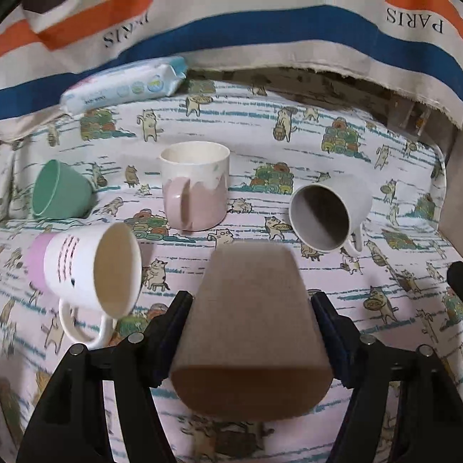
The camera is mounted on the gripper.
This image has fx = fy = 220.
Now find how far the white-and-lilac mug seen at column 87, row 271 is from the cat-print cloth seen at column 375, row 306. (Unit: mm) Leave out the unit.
264
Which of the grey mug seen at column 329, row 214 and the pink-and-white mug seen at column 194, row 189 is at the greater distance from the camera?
grey mug
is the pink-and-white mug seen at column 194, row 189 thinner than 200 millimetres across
Yes
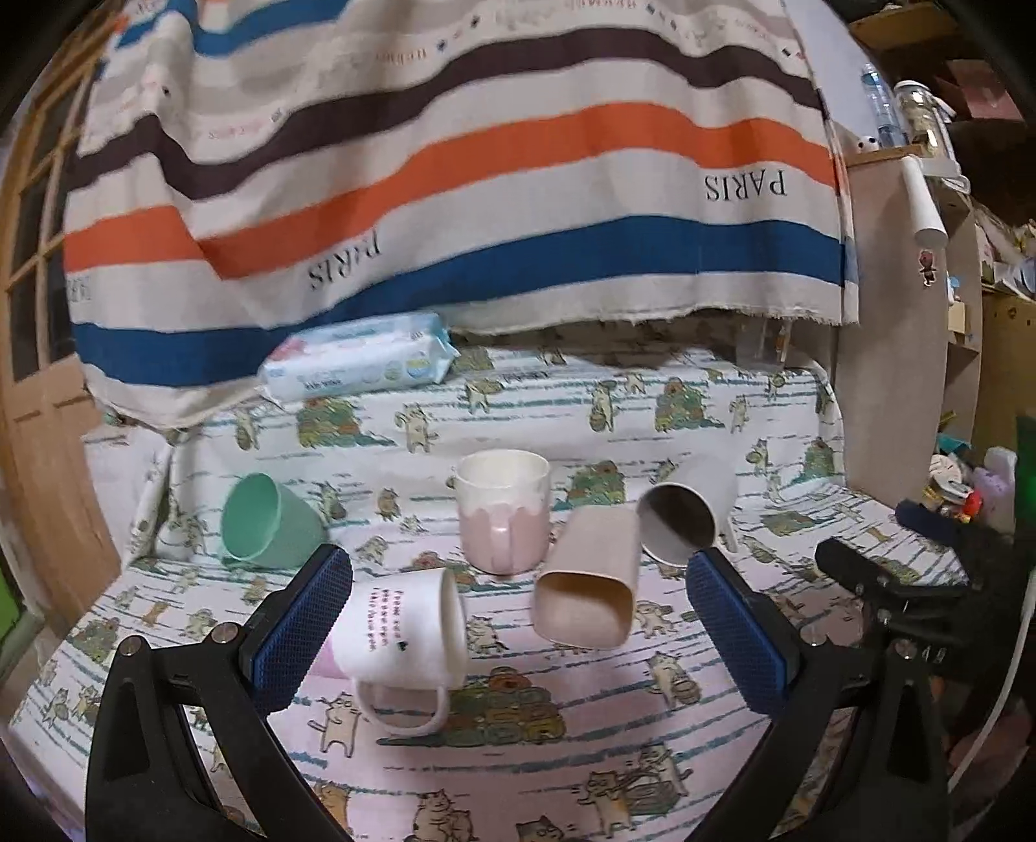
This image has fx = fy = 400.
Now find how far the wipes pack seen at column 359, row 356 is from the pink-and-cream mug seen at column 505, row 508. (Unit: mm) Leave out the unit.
208
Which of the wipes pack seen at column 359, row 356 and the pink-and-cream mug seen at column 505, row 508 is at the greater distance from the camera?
wipes pack
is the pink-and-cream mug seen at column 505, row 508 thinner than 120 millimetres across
Yes
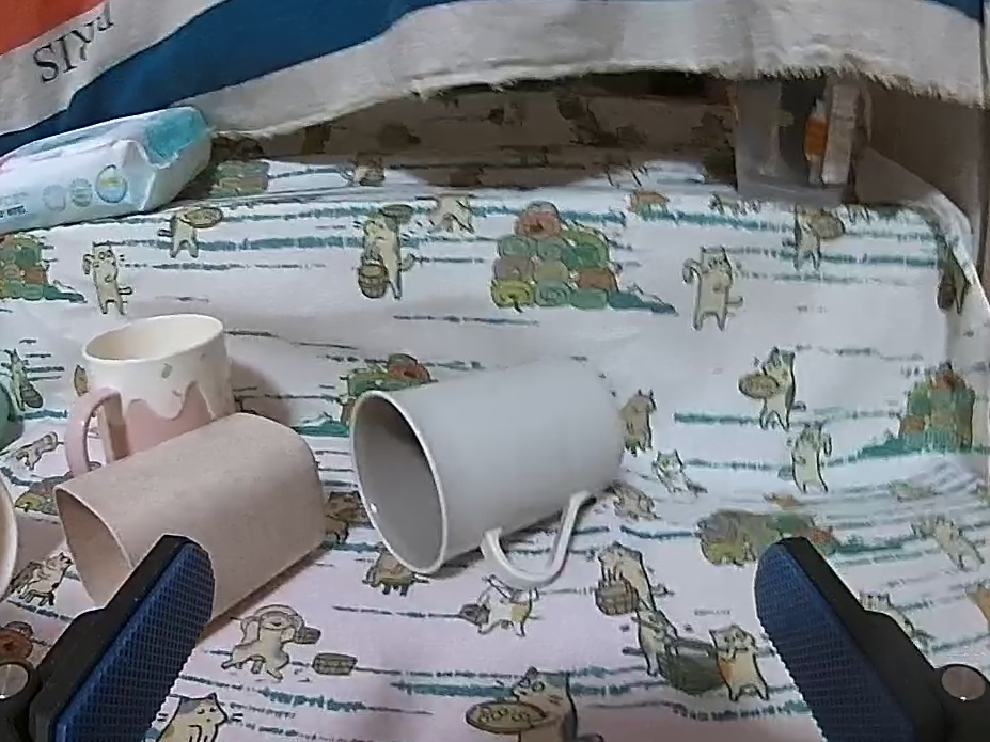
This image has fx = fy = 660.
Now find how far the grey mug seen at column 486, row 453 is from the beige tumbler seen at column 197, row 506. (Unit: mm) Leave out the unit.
117
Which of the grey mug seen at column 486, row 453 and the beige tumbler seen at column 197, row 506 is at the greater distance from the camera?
grey mug
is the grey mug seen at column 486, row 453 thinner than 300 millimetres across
Yes
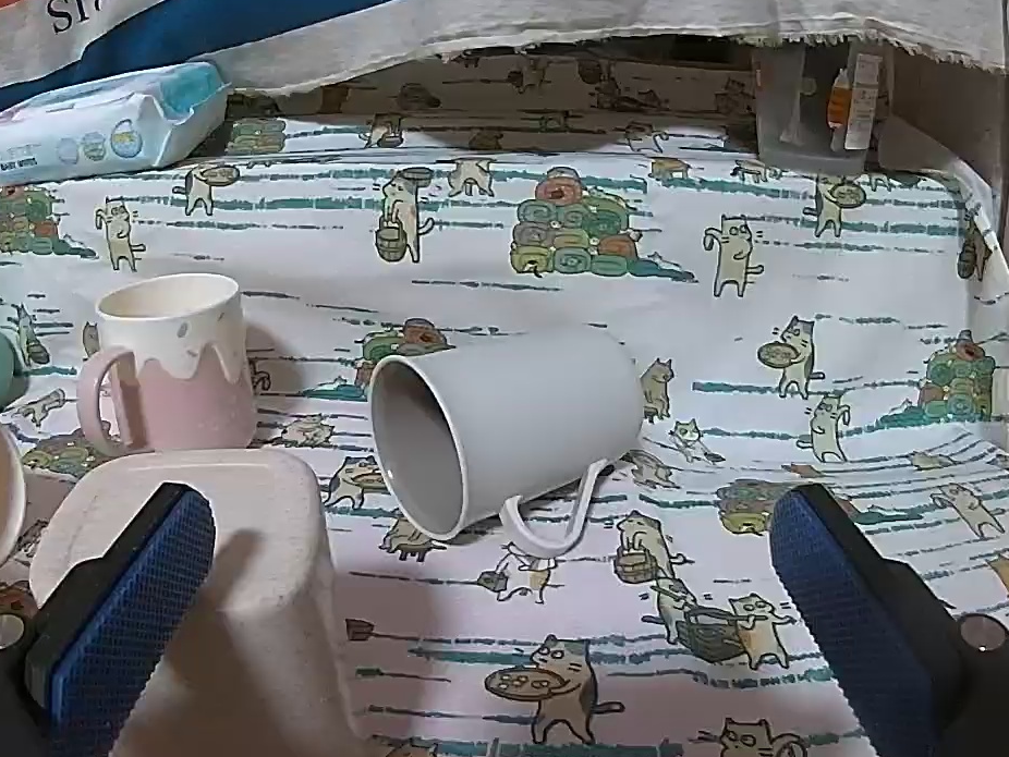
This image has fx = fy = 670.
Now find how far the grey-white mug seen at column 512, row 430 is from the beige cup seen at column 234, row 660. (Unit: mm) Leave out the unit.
171
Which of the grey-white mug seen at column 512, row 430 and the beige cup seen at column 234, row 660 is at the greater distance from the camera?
grey-white mug
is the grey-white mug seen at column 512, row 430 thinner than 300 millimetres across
Yes
